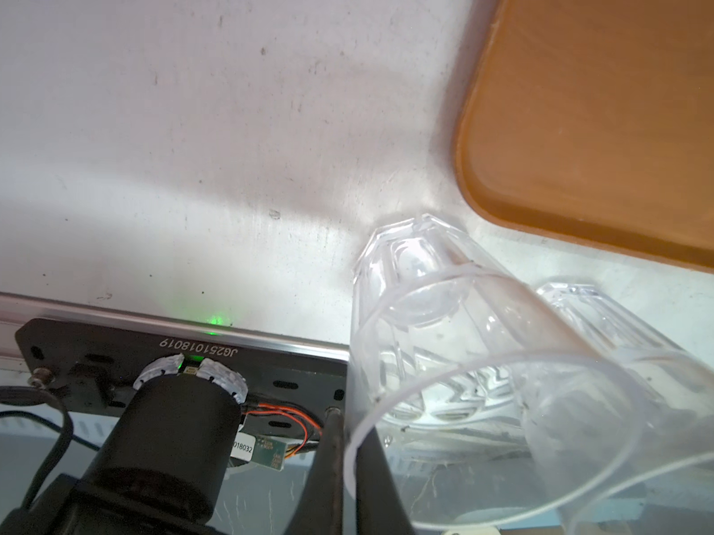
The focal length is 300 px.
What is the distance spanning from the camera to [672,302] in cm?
17.9

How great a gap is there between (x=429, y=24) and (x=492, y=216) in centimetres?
7.3

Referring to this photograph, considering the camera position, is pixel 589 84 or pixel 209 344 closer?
pixel 589 84

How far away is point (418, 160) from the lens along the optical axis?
132 mm

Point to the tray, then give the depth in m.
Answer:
(611,115), 0.124 m

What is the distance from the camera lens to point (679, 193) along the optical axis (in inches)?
5.57

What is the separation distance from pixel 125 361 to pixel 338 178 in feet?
0.512

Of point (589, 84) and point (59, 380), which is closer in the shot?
point (589, 84)

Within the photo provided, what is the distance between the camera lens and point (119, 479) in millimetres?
126

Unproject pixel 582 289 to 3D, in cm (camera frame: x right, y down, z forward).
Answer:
(12.4, 1.1, 17.0)

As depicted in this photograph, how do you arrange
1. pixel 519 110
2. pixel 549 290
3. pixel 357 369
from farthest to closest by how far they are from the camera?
pixel 549 290, pixel 519 110, pixel 357 369

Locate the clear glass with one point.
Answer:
[425,323]

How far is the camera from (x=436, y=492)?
11.2 cm

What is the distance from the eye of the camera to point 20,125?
0.390 ft

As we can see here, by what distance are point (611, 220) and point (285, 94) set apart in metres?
0.158

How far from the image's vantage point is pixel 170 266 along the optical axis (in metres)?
0.155

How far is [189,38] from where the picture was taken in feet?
0.351

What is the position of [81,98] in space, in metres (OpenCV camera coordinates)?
(-0.111, -0.063, 0.115)

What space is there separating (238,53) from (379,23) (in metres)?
0.053
